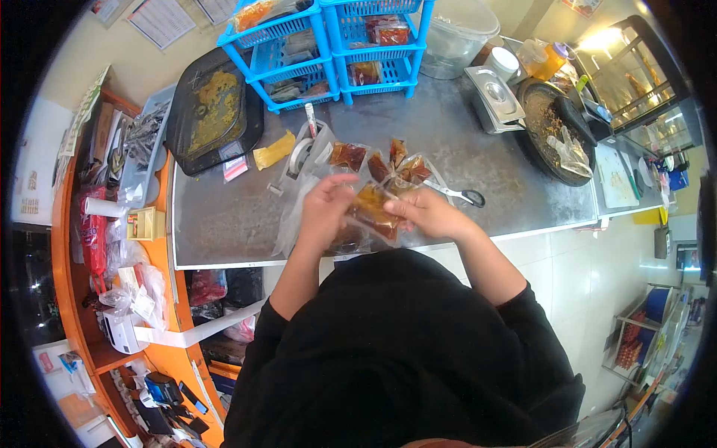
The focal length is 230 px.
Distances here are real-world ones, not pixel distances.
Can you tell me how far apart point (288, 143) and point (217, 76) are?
457 millimetres

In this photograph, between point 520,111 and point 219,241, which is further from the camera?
point 219,241

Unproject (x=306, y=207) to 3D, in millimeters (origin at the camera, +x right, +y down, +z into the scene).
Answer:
(-86, -28, 329)

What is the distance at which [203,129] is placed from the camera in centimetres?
57.7

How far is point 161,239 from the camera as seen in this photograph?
0.582m

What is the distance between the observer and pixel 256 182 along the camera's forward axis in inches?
22.37

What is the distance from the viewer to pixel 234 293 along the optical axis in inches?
51.85

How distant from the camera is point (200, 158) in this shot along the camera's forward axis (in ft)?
1.893

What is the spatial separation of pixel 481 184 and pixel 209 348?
1.608 meters

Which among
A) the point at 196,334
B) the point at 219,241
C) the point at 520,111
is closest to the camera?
the point at 520,111

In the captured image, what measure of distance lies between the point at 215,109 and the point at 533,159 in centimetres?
105.3

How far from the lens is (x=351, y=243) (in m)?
0.506

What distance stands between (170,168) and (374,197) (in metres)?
0.839

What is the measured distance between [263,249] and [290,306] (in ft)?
0.909

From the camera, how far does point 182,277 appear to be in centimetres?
64.1

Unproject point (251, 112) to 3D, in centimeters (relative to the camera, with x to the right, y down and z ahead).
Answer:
(-33.8, -34.3, 56.6)

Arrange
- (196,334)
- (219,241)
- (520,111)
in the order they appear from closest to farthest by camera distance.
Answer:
(520,111) < (219,241) < (196,334)

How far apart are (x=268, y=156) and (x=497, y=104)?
62.9 cm

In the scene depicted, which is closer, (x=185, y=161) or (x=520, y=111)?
(x=520, y=111)

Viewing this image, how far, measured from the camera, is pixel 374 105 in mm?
571

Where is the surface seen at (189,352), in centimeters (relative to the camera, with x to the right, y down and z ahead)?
(-66.0, 47.1, 57.4)

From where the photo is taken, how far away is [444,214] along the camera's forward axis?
1.018 feet
